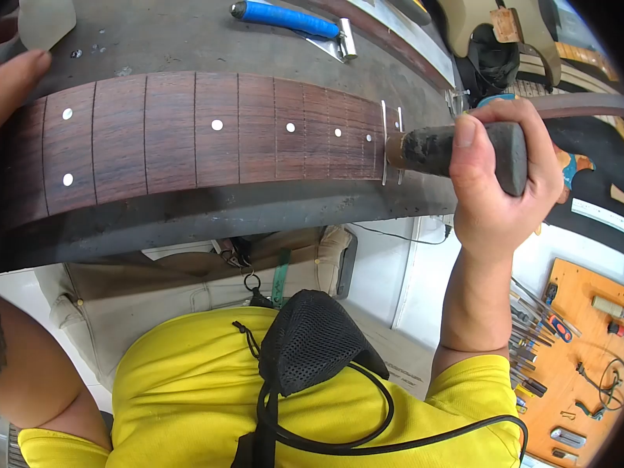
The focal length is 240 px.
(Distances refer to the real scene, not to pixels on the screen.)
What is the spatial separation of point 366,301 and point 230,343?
2.683 ft

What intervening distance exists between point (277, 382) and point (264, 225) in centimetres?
13.5

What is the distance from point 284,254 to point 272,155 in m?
0.31

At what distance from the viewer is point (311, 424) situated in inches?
5.98

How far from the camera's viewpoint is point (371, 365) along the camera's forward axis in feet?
0.90

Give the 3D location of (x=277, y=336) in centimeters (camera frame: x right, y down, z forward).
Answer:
(-3.2, 10.0, 21.8)

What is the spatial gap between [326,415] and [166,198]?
0.672ft

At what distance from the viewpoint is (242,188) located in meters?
0.14

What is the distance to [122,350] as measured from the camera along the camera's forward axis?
0.769ft

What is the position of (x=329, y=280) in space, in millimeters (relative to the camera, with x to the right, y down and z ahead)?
(35, 94, 480)

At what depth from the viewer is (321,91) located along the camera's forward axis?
13.0 centimetres

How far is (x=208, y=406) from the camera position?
0.15m

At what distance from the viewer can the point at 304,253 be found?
44.4 centimetres

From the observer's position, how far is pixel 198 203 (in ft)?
0.42

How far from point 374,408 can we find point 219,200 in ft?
0.70

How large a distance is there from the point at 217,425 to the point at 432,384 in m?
0.27

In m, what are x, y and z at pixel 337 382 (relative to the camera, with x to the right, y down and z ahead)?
(0.029, 0.149, 0.209)

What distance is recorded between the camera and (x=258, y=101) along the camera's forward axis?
0.11 m
